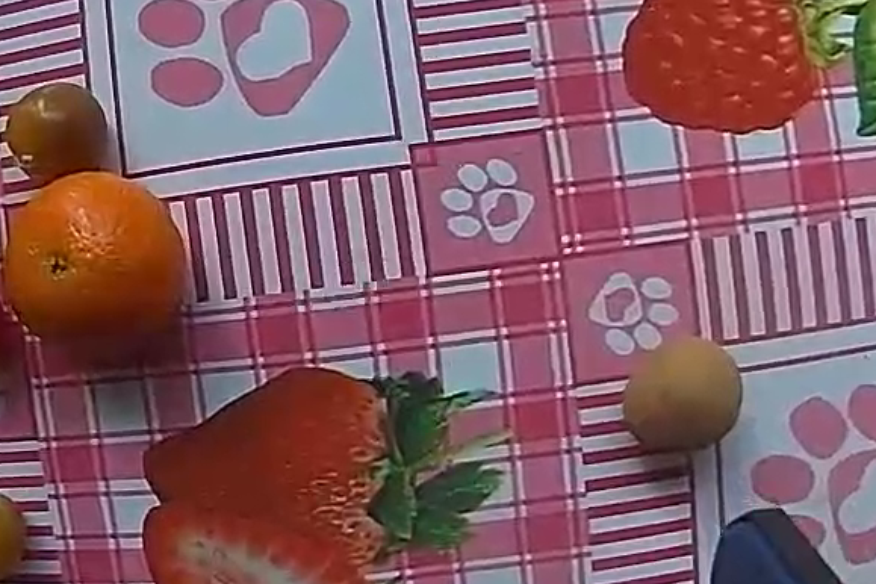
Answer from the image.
Question: Quick one: is the orange at x=93, y=250 under 9 centimetres wide? Answer in JSON.
Answer: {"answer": true}

Question: Compute the depth of the orange at x=93, y=250 in camera coordinates. I need it in cm. Answer in JSON.
Answer: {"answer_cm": 18.1}

